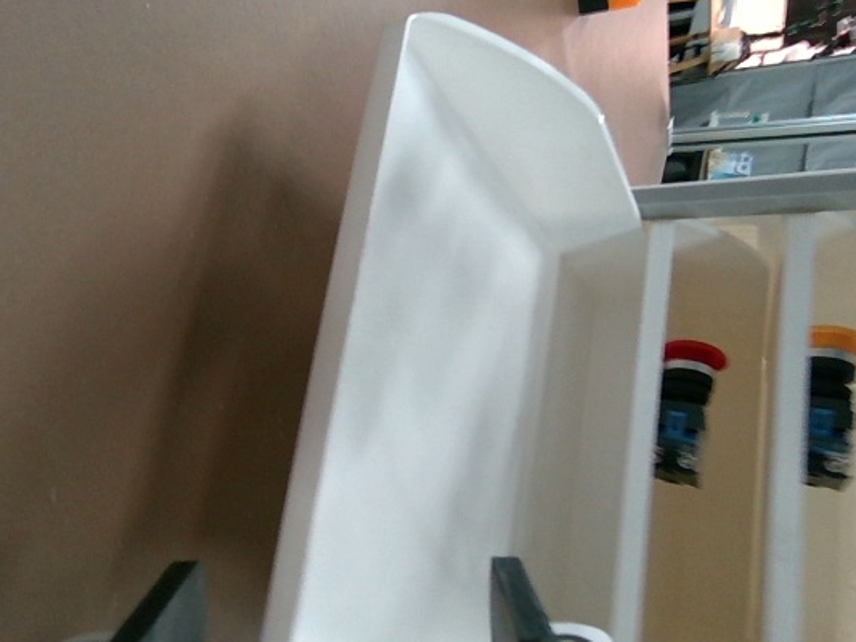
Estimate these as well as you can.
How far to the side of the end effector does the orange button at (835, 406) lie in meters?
right by 0.228 m
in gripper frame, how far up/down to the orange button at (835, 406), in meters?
up by 0.022 m
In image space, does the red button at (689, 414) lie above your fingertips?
yes
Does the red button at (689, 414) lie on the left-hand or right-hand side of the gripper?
right
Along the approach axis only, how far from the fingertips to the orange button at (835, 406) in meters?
0.139 m
